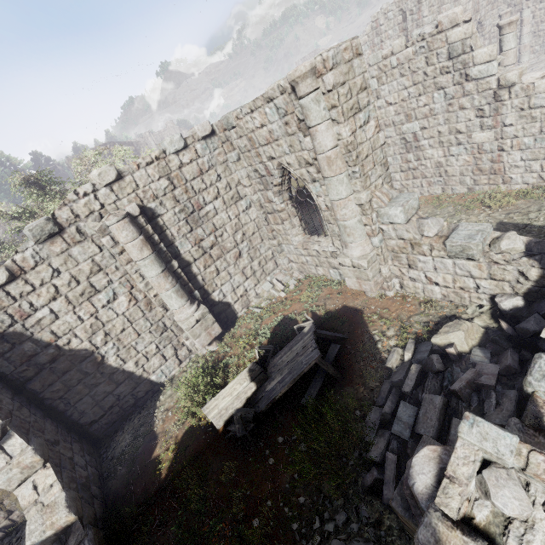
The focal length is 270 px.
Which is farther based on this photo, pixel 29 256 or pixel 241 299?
pixel 241 299

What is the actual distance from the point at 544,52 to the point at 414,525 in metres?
31.8

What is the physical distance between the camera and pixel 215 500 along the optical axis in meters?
5.77

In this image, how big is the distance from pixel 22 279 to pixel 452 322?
10553 millimetres

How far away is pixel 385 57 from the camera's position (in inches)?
419

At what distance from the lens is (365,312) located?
27.4 ft

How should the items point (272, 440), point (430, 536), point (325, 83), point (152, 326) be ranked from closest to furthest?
point (430, 536) < point (325, 83) < point (272, 440) < point (152, 326)

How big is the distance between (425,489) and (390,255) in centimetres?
581

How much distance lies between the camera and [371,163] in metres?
6.79

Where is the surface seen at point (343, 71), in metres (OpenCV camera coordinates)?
(1.50, -4.22, 5.74)

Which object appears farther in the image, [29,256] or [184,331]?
[184,331]

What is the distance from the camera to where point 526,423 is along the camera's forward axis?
143 inches

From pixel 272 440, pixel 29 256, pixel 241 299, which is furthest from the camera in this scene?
pixel 241 299

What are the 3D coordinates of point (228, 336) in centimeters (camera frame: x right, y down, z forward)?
(-166, 243, 1032)

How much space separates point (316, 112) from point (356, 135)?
1066mm

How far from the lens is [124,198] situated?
803cm

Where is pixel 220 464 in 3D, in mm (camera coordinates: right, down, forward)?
(-1209, 4506, 6395)

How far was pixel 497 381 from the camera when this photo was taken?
15.8 ft

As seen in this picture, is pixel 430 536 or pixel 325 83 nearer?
pixel 430 536

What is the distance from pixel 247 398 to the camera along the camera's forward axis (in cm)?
746

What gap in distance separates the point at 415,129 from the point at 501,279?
8.17 m

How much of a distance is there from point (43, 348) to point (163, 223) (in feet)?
15.7

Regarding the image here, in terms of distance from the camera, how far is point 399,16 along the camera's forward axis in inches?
683
